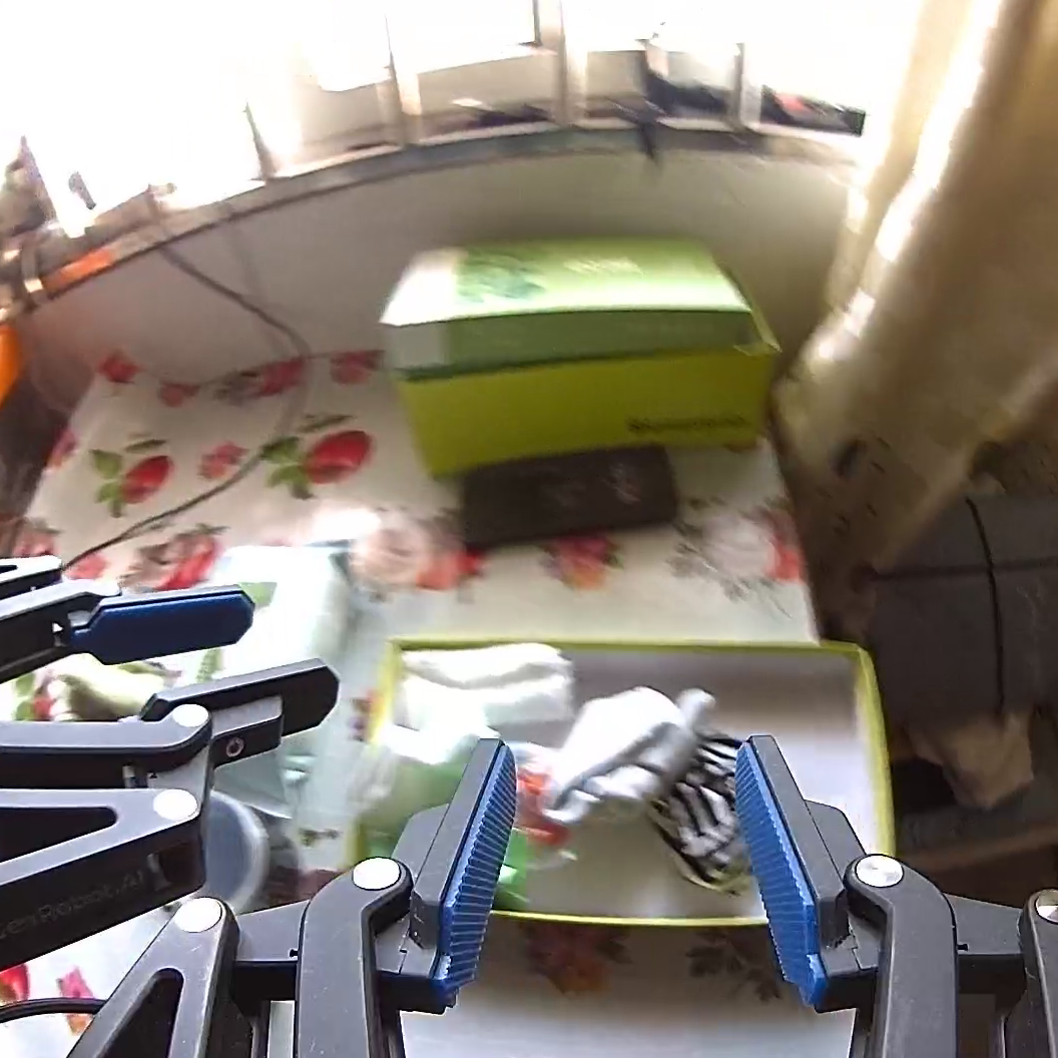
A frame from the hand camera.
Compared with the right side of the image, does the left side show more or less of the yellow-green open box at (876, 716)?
less

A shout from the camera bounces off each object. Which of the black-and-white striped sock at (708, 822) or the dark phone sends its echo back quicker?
the black-and-white striped sock

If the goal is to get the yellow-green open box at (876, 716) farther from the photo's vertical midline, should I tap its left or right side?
left

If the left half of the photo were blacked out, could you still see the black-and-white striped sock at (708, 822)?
yes

